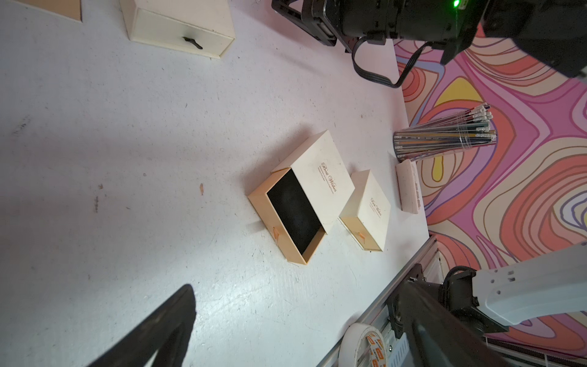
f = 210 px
How far is the box at pixel (x=298, y=202) beyond where the jaws currently end, along the gripper axis? (Unit: millimeters) Digits only. Answer: 137
Is the gripper's aim off the box at pixel (x=298, y=202) by no more than 28 millimeters? Answer: No.
